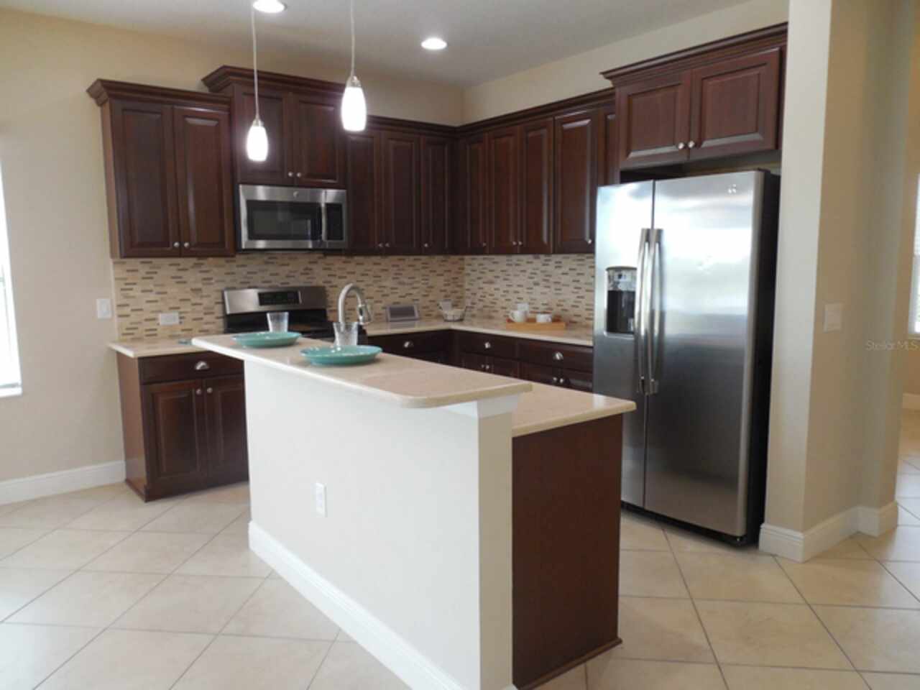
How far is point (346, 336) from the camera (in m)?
2.647
